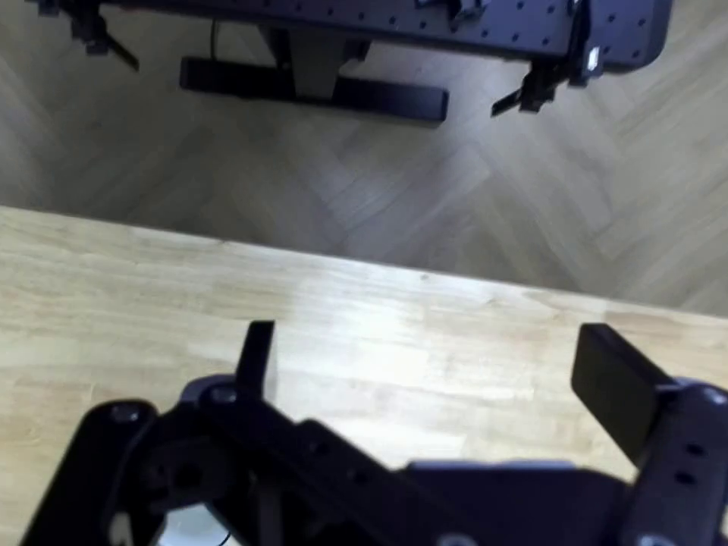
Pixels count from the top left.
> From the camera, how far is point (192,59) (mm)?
1346 mm.
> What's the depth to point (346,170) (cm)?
143 cm.
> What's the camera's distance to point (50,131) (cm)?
135 cm.
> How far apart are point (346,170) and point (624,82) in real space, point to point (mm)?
745 mm.
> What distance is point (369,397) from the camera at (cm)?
66 cm.
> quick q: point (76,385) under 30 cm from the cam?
No.
